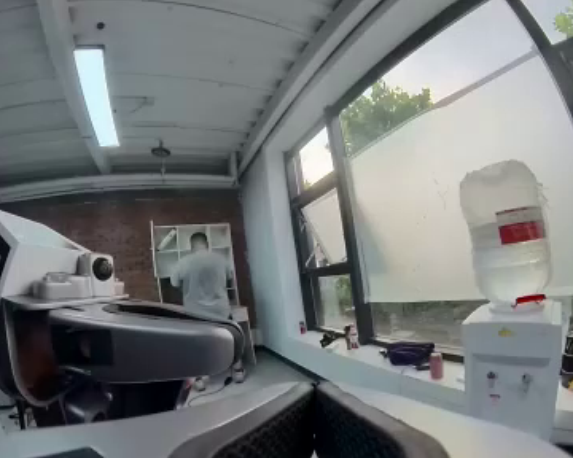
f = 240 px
**Question:** In terms of distance from the camera, does the surface at (438, 159) exceed the dispenser at (510, 364)?
**Answer:** Yes.

**Question:** Estimate depth: the surface at (304, 334).
**Answer:** Roughly 2.50 metres.

**Question:** Looking at this photo, what's the depth of the surface at (234, 347)?
**Answer:** Roughly 0.12 metres.

**Question:** How far away from the viewer does the surface at (206, 269) sit?
**Answer:** Roughly 2.43 metres.

**Question:** In the actual world, the surface at (234, 347) is how far from the dispenser at (510, 364)?
**Answer:** Roughly 0.84 metres.

**Question:** For the surface at (249, 161) and the surface at (411, 202), how much farther from the camera is the first?
**Answer:** Roughly 1.85 metres.

**Question:** What distance is the surface at (191, 194) from the camera at?
**Answer:** Roughly 3.55 metres.

